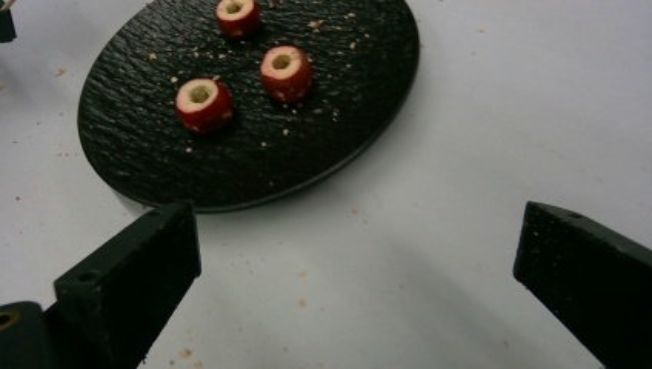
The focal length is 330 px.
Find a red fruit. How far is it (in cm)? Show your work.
Position in the image: (202, 102)
Edges: (176, 106), (231, 106)
Span in pixels = 231 − 176 = 55 px
True span ≈ 2.9 cm
Depth = focal length × true span ÷ span in pixels = 330 × 2.9 ÷ 55 = 17.4 cm
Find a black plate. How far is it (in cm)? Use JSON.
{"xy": [283, 145], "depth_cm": 17.6}
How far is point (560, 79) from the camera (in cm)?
18.4
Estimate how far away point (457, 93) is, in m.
0.191
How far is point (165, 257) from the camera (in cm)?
7.3
